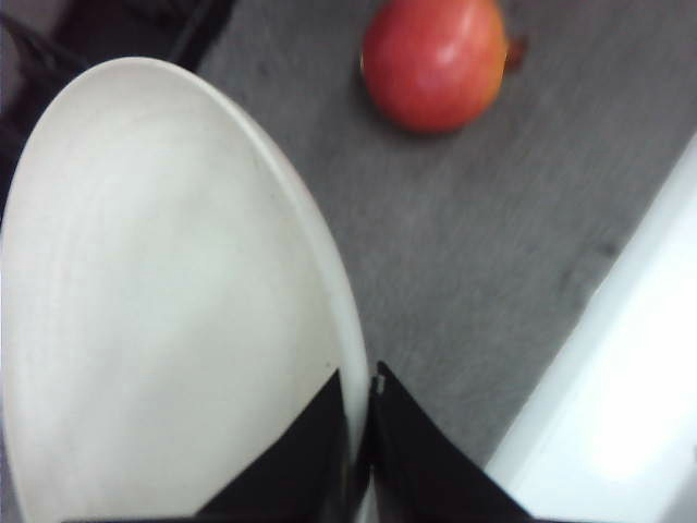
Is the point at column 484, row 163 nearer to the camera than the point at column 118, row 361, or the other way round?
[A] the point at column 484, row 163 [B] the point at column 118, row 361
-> [B] the point at column 118, row 361
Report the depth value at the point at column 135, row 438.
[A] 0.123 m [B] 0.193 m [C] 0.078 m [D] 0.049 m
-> [B] 0.193 m
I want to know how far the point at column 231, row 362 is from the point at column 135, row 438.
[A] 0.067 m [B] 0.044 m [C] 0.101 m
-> [A] 0.067 m
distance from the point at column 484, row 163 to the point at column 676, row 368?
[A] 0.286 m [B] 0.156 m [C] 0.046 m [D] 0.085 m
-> [B] 0.156 m
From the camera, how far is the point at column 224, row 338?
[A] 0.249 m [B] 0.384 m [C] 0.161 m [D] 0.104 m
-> [C] 0.161 m
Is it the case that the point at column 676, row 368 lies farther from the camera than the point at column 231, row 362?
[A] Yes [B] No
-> [A] Yes
